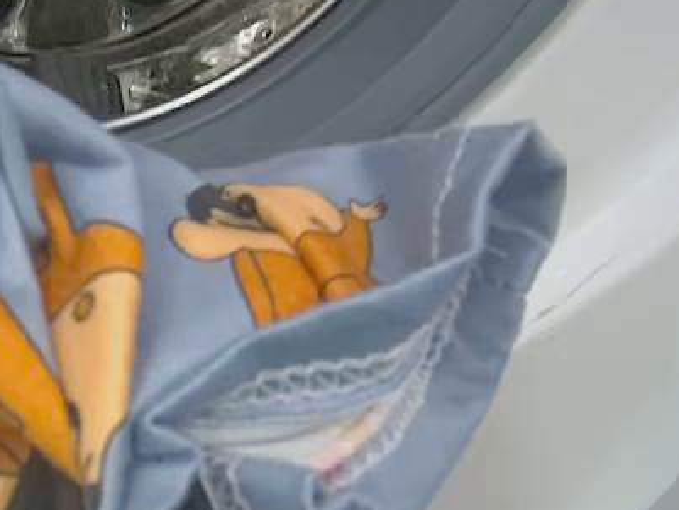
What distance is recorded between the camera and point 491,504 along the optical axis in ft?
1.241

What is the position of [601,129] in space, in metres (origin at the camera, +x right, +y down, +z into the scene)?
(0.075, -0.037, 0.276)

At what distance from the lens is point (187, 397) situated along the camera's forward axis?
0.298ft

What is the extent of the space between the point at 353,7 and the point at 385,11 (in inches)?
0.76

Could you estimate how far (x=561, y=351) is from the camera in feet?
1.028

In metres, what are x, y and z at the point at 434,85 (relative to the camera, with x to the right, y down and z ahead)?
(0.024, -0.046, 0.245)

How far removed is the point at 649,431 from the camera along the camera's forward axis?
14.63 inches

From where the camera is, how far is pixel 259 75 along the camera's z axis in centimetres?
29.3

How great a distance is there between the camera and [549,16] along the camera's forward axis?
0.804 ft

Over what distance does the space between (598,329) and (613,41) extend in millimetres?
100

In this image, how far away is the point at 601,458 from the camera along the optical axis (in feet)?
1.239

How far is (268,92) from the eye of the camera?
0.282 meters

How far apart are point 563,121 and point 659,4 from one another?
0.039 m

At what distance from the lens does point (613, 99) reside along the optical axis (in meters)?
0.271

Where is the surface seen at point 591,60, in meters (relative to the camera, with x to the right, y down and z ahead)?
(0.068, -0.054, 0.261)
